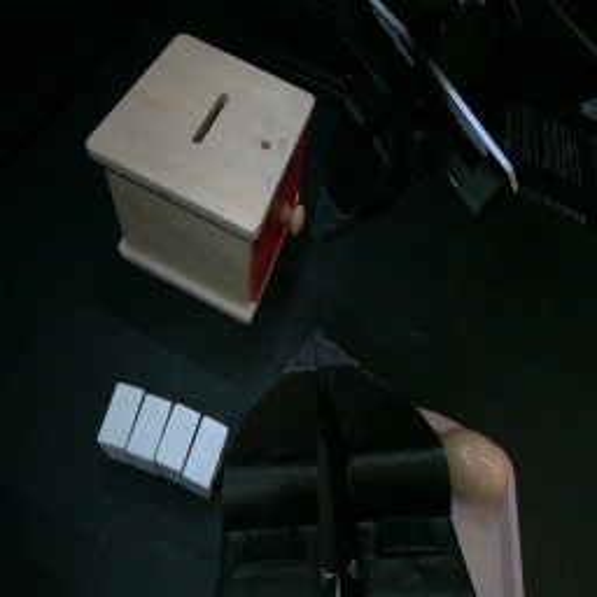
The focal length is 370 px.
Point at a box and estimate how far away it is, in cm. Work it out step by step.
Position in the image: (206, 159)
Edge pixels: (104, 122), (271, 205)
Size in the image = sqrt((271 - 104)^2 + (205 - 122)^2) = 186 px
Real size ≈ 14.9 cm
Distance from the camera = focal length * real size / size in the image = 370 * 14.9 / 186 = 29.6 cm
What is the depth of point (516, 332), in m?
0.427
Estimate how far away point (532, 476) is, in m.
0.356
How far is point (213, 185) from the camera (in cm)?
29.0
